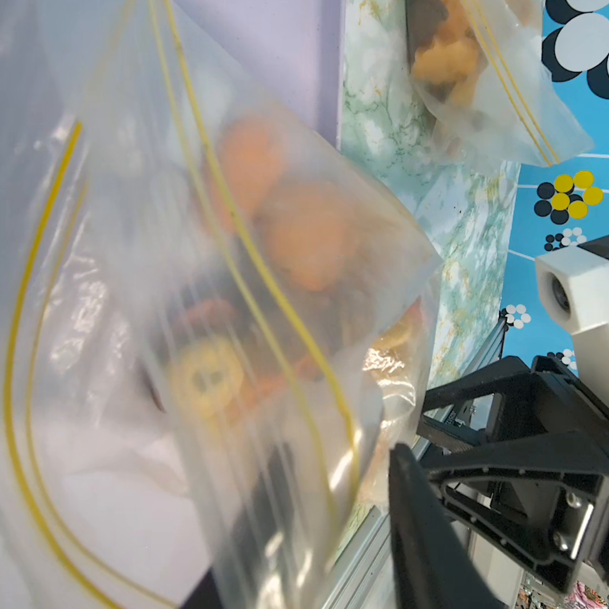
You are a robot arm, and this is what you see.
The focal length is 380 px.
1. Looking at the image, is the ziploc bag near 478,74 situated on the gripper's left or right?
right
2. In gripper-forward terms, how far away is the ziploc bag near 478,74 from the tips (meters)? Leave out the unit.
0.198
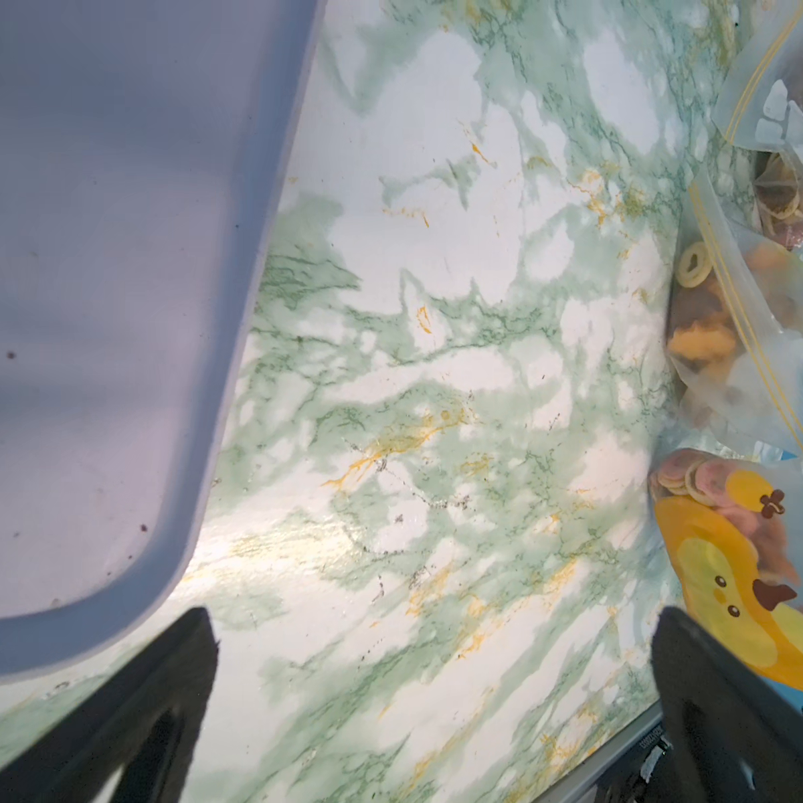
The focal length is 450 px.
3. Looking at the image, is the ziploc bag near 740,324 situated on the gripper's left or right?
right
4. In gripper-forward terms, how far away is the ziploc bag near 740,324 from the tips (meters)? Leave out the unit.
0.209
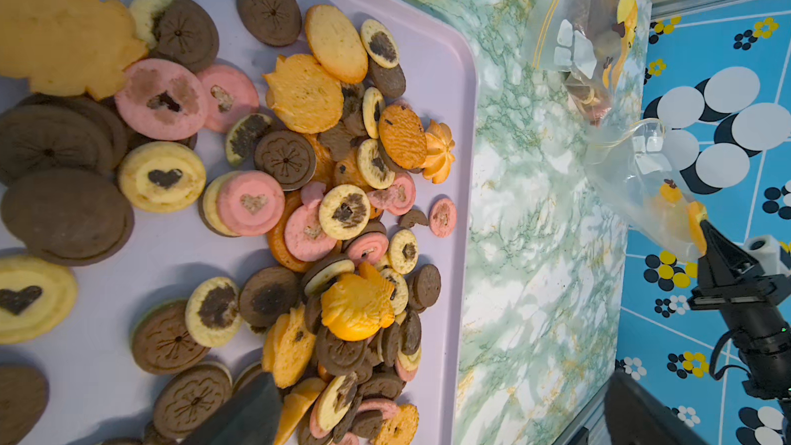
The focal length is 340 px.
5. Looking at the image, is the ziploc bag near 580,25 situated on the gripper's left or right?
right
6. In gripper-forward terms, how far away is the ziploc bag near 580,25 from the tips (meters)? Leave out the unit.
0.367
